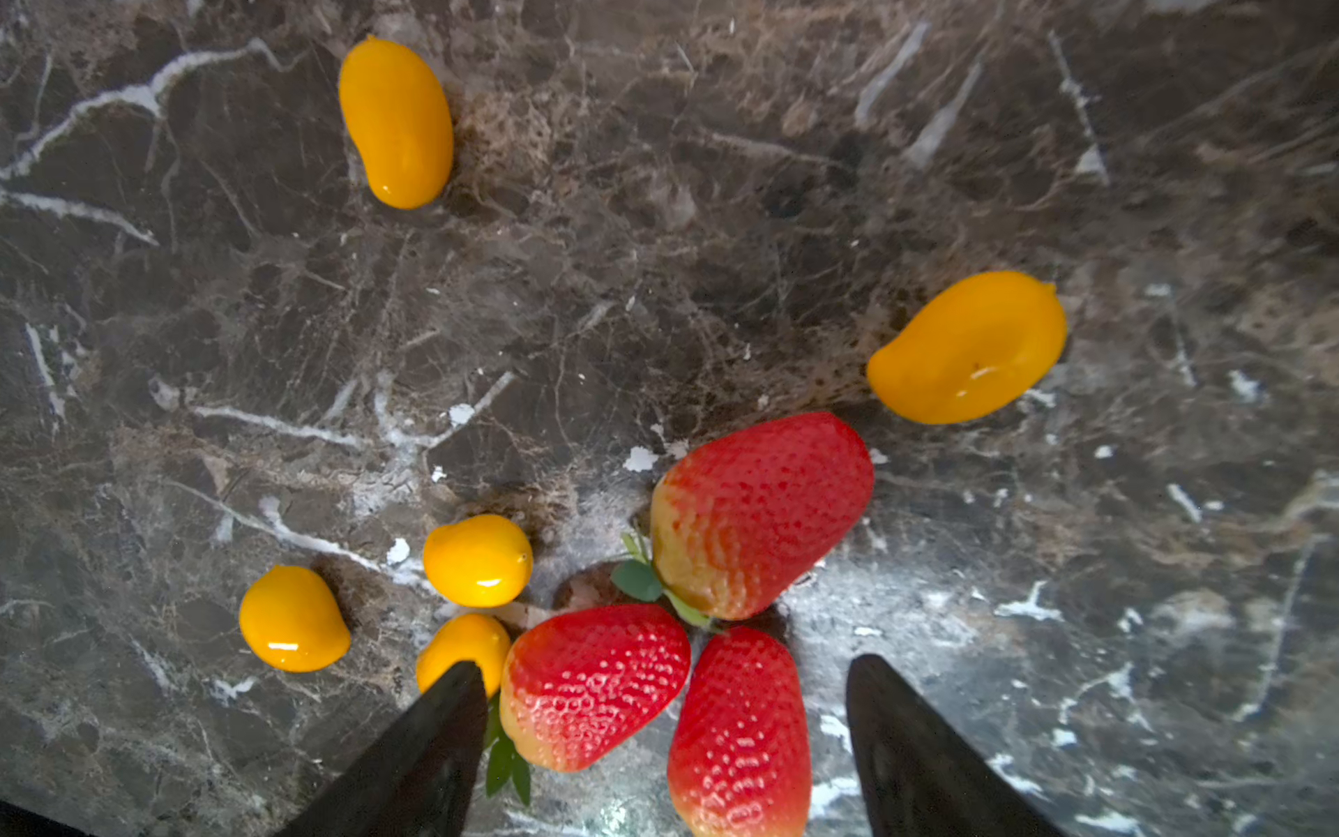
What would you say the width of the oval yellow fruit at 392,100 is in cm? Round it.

Looks like 3 centimeters.

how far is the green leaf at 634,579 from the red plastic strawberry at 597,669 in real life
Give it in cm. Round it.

Looks like 3 centimeters.

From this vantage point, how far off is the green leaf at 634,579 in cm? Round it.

About 12 centimeters from the camera.

